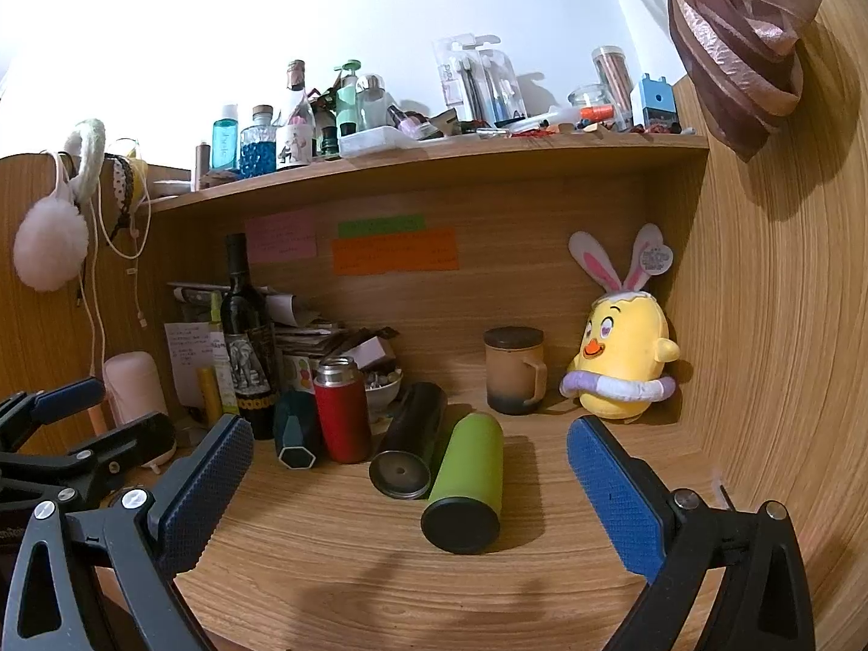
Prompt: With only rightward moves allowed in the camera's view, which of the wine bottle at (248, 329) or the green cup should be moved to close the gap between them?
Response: The wine bottle.

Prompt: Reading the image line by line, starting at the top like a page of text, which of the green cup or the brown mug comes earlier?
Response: The brown mug.

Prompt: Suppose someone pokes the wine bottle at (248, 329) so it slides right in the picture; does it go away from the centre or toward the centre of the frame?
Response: Toward the centre.

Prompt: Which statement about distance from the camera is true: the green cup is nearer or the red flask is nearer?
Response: The green cup is nearer.

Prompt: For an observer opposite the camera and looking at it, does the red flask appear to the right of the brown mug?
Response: Yes.

